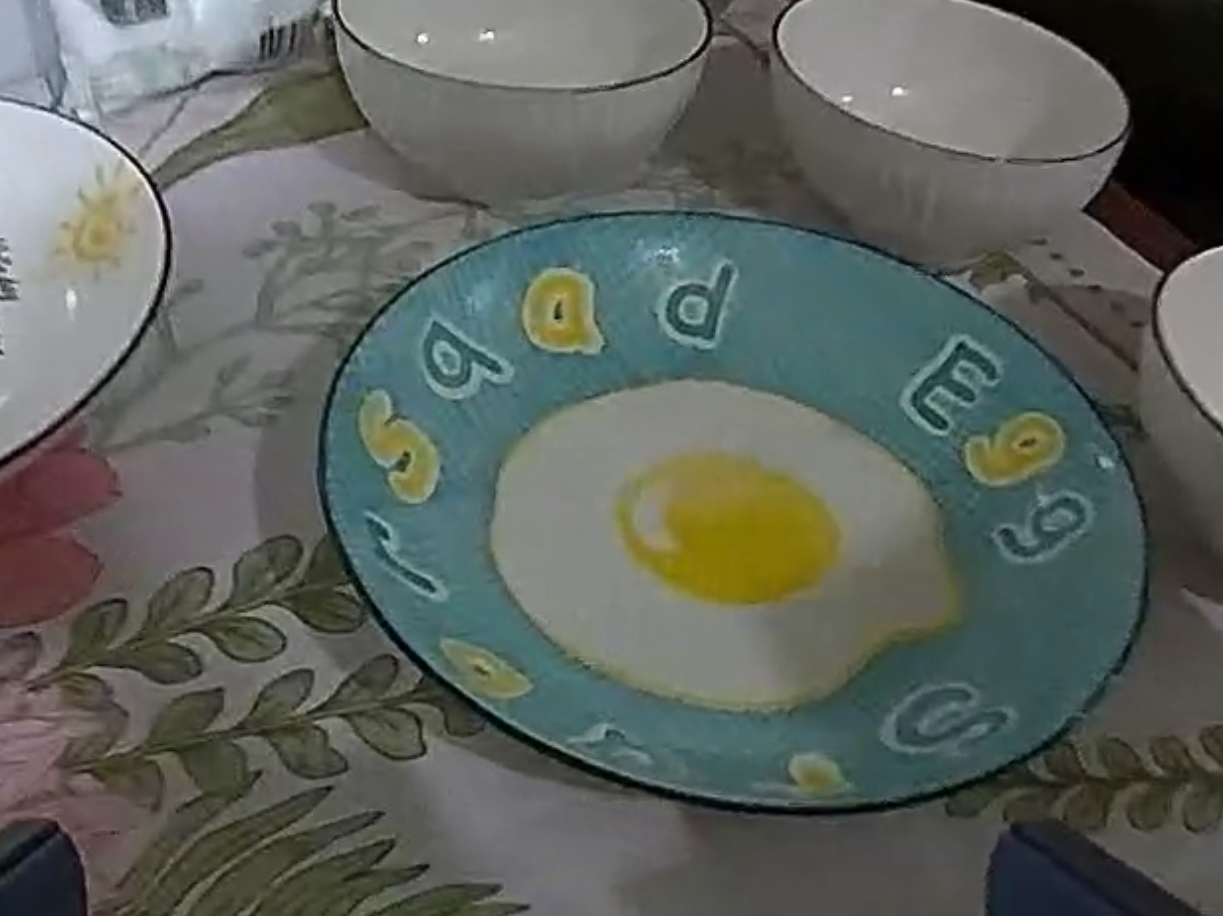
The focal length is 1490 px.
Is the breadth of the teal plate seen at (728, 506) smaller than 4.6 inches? no
